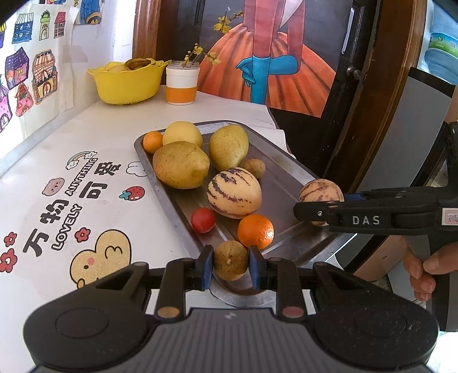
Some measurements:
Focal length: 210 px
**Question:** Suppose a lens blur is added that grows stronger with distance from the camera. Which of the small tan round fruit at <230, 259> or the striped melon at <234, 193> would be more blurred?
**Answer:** The striped melon

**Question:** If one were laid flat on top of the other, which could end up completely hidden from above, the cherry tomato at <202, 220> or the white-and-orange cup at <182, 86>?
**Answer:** The cherry tomato

